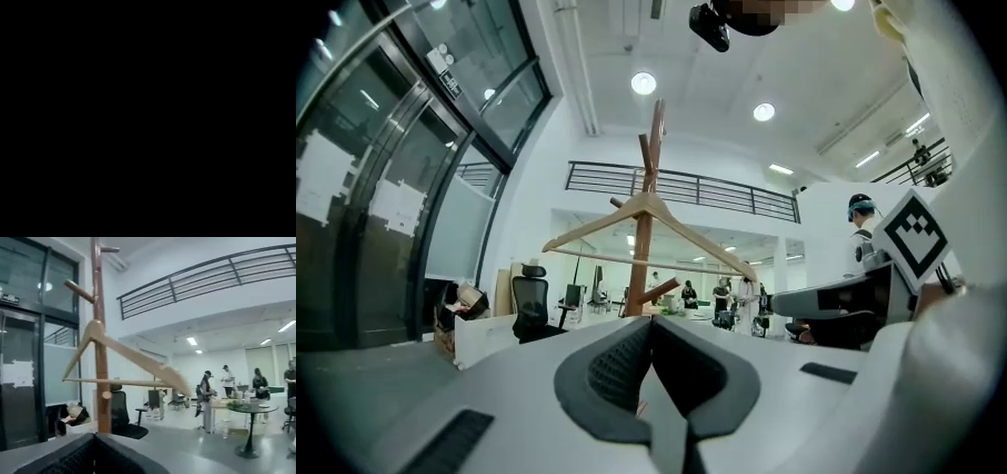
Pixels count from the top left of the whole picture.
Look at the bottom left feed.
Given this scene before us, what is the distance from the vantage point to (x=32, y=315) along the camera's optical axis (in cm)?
197.5

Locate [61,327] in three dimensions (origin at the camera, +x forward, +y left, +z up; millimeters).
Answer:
(2678, 1888, 691)

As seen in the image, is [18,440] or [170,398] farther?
[170,398]

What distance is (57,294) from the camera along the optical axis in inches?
107.84

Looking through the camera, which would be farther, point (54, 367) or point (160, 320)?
point (160, 320)

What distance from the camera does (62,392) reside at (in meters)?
2.45

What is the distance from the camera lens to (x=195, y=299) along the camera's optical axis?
3318 millimetres

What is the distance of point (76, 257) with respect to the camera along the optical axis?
3.17 metres

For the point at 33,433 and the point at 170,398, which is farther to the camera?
the point at 170,398

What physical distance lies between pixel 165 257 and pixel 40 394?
186.15 inches

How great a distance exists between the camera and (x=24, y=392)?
1.67m

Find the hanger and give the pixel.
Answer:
(120,353)

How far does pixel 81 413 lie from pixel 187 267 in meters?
4.21

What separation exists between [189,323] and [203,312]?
0.49 meters

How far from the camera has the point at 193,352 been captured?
7.08 meters

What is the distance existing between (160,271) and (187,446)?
433.1 cm

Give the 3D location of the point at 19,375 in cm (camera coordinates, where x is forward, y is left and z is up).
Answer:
(163.6, 211.9, -33.0)

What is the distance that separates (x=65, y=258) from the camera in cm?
301.3
